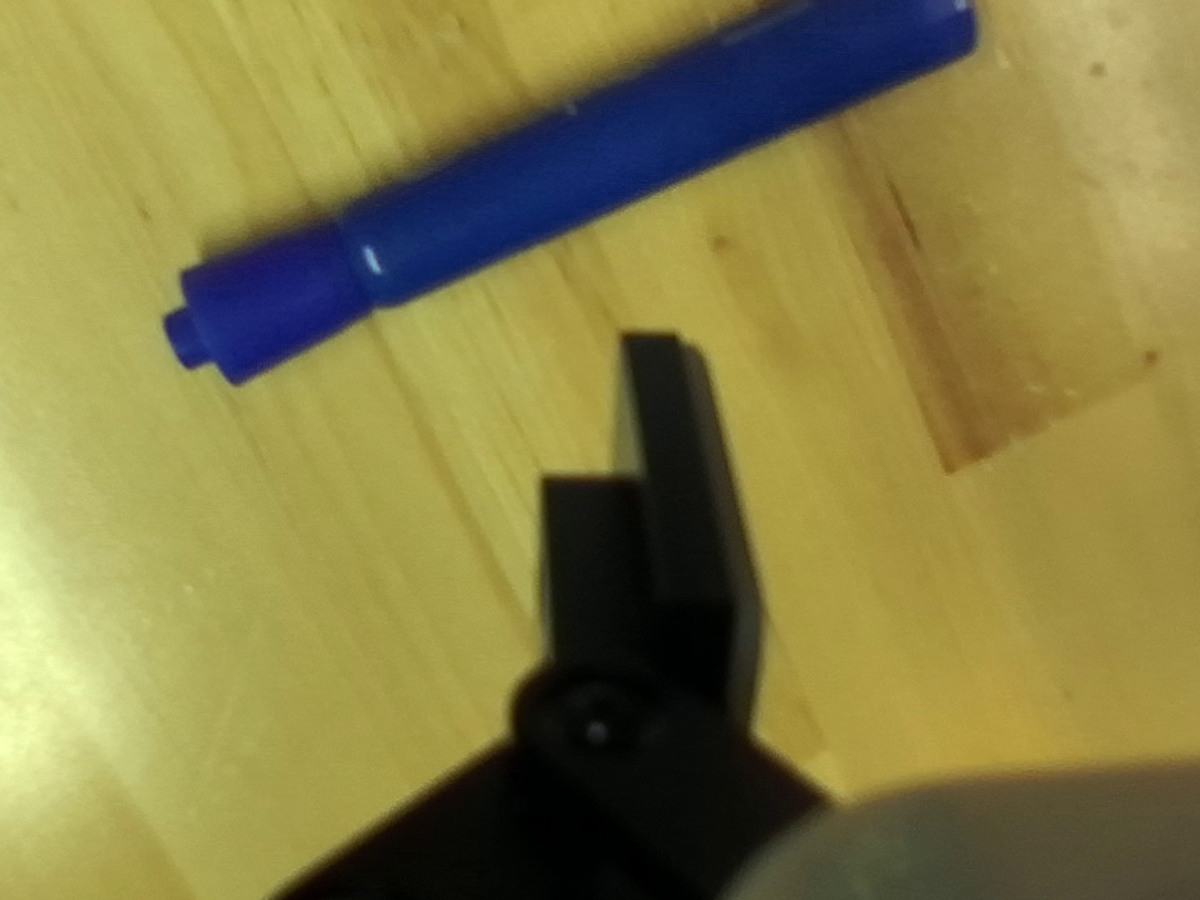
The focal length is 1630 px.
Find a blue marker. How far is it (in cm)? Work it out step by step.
Position in the image: (608, 161)
Edge pixels: (544, 111), (593, 219)
Size in pixels = √((593 − 544)² + (219 − 111)²) = 119 px
Actual size ≈ 1.6 cm
Depth = focal length × actual size / size in pixels = 1630 × 1.6 / 119 = 21.9 cm
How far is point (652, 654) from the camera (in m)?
0.108
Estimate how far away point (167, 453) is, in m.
0.246
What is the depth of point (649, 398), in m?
0.129
